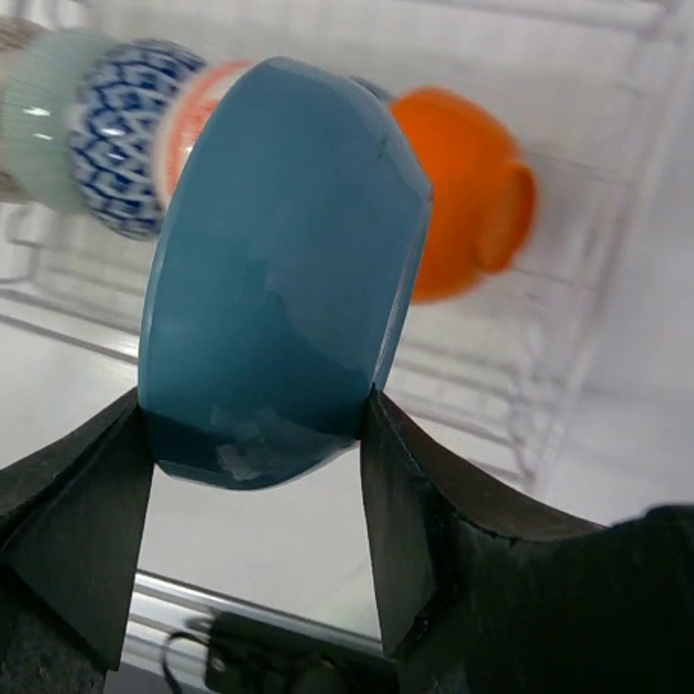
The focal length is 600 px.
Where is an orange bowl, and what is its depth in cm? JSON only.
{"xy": [486, 199], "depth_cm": 27.1}
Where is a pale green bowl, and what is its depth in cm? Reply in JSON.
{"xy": [50, 67], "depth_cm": 32.3}
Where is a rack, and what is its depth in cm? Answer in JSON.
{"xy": [585, 56], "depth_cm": 36.4}
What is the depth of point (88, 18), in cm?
44.8
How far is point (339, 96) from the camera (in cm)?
12.7
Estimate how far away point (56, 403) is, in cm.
50.5
